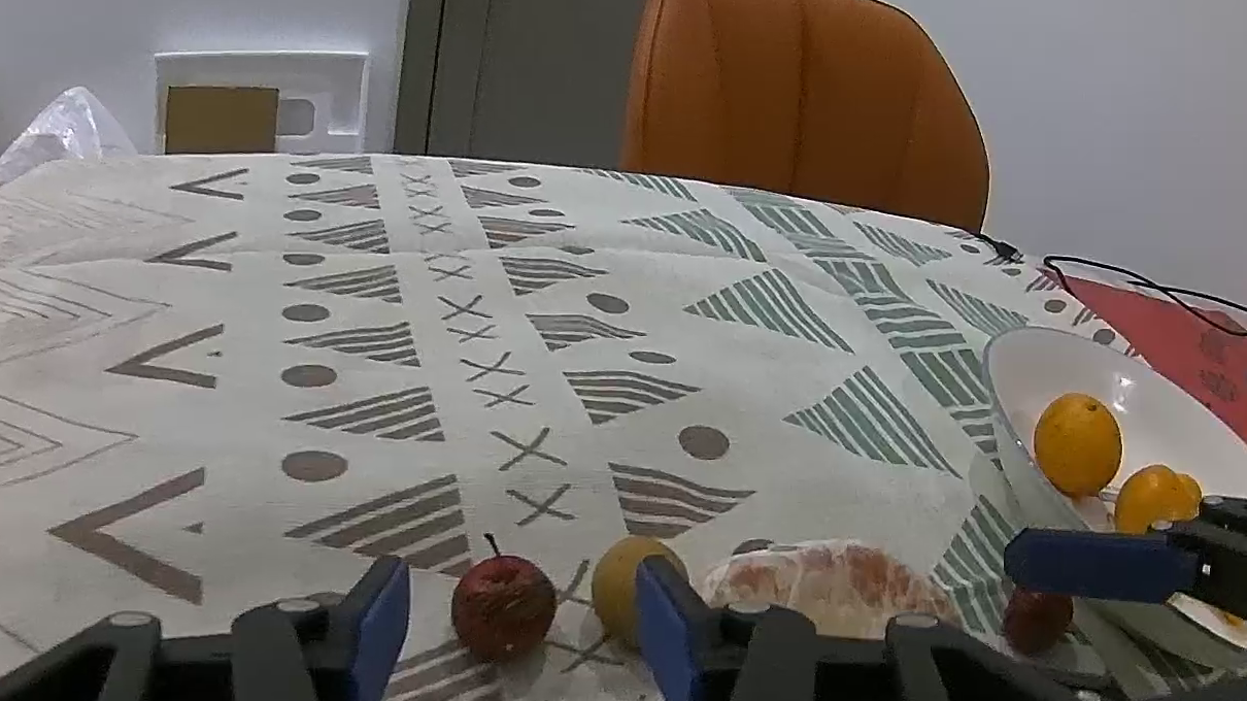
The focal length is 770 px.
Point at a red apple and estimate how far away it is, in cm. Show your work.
Position in the image: (504, 607)
Opposite edges: (460, 644), (544, 572)
Size in the image = sqrt((544 - 460)**2 + (644 - 572)**2) = 111 px
Physical size ~ 2.7 cm
Distance from the camera = focal length * physical size / size in the image = 770 * 2.7 / 111 = 18.7 cm
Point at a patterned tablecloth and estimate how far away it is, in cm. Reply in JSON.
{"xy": [430, 320], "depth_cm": 29.9}
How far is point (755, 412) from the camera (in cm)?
27.4
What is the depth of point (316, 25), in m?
1.44
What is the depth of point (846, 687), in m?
0.09
